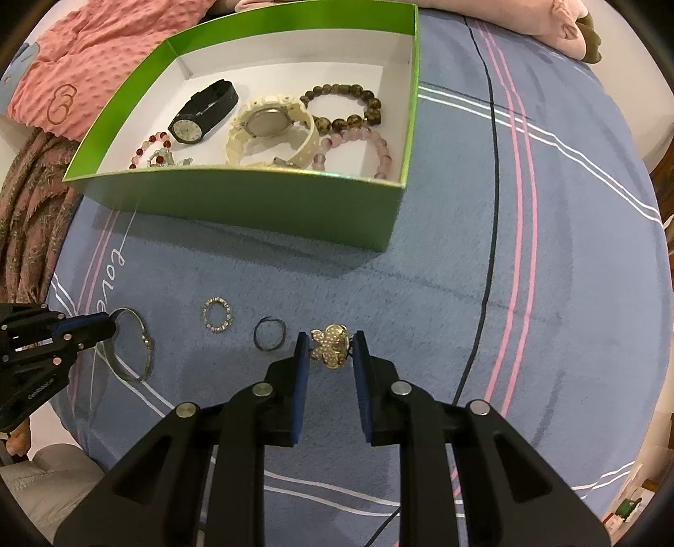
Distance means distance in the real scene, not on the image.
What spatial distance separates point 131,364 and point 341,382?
0.171 metres

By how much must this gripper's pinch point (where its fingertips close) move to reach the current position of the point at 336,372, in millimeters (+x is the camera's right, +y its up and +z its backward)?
(1, -19, -11)

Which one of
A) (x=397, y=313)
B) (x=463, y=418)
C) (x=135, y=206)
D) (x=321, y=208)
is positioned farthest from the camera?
(x=135, y=206)

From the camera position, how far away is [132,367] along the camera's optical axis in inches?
6.10

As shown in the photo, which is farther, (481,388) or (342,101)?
(342,101)

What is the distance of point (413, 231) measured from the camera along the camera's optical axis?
153mm

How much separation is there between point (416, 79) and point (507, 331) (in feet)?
0.494

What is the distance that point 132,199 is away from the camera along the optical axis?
0.149 meters

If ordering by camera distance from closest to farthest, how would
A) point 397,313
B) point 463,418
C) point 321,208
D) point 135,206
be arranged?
point 463,418, point 321,208, point 397,313, point 135,206

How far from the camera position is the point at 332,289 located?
151 millimetres

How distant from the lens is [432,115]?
170 millimetres

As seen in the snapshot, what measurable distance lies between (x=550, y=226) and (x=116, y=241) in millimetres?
372

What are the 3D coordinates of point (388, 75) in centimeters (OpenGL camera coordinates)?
(5.1, 18.3, -18.3)

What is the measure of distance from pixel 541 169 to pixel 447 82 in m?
0.118

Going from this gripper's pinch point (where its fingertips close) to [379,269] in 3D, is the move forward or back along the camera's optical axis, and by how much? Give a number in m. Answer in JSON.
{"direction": "forward", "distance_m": 0.021}

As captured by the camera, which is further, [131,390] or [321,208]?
[131,390]

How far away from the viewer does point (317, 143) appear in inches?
6.32

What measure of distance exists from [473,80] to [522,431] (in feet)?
1.005

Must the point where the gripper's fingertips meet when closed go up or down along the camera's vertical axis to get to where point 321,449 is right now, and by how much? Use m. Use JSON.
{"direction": "down", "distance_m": 0.069}

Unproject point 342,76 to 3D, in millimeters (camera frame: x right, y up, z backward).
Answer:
(9, 182, -188)

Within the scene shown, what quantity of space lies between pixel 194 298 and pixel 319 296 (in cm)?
8.7

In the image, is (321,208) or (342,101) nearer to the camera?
(321,208)

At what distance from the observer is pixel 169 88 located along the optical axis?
20.5 centimetres

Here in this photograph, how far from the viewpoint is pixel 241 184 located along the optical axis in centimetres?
10.3

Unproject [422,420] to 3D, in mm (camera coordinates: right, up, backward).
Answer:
(25, -41, -62)

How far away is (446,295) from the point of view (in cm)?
14.3

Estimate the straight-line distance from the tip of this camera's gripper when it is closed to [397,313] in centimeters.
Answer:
4.1
